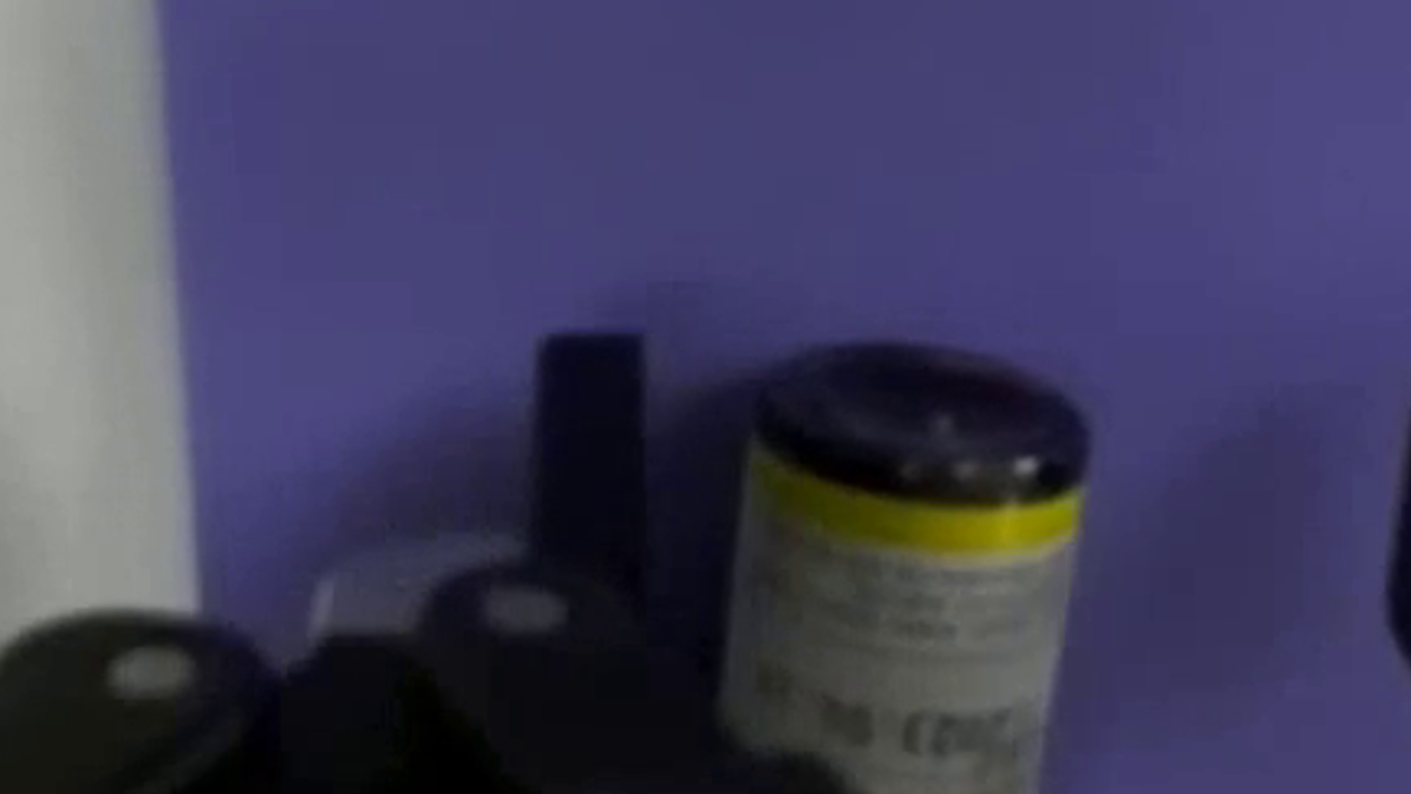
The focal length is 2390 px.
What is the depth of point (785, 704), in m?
0.169
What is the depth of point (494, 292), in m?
0.180
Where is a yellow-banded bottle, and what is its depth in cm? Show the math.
Pixel: (906, 658)
Edges: (726, 611), (1058, 662)
Apparent span = sqrt((1058 - 726)^2 + (662 - 611)^2) = 336 px
Real span: about 2.4 cm
Distance = focal length * real span / apparent span = 2390 * 2.4 / 336 = 17.1 cm
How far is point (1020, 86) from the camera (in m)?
0.176
